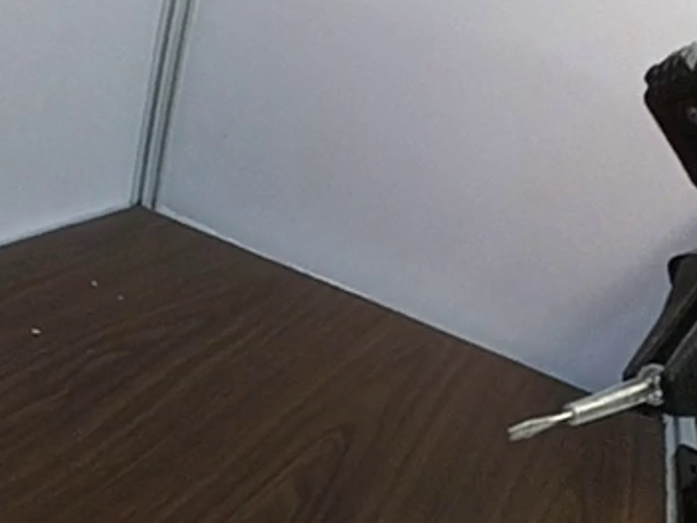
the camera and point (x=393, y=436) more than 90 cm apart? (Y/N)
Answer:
N
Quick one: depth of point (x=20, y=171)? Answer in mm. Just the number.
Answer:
684
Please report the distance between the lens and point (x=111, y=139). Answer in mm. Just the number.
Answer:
812
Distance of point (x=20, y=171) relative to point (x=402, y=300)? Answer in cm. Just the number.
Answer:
47.3
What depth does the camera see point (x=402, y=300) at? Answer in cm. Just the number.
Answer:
80.0
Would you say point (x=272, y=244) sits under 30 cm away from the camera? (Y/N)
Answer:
N
